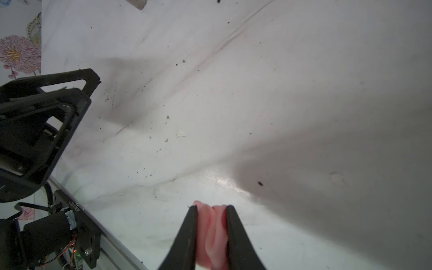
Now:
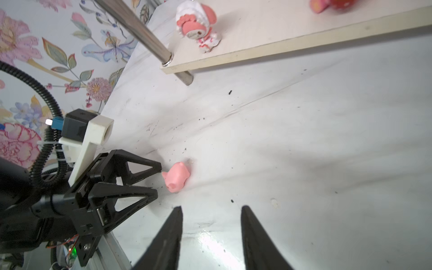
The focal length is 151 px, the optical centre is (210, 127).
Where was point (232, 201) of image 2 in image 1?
[260, 184]
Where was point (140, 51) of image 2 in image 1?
out of view
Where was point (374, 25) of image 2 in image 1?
out of view
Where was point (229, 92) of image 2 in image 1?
[218, 0]
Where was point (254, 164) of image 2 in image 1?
[289, 122]
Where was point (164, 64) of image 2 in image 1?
out of view
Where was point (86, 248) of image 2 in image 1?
[87, 253]
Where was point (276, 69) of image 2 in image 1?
out of view
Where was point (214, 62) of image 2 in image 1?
out of view
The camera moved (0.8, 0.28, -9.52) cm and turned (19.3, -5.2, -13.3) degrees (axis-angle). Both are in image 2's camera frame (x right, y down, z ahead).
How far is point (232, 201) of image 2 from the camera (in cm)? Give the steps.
Same point in image 1: (260, 184)
Lens distortion: small, but non-square pixels can throw off triangulation
Depth by eye ≈ 19.4 cm
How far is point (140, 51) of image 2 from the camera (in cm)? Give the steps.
Same point in image 1: out of view, so can't triangulate
Depth by eye ≈ 59.2 cm
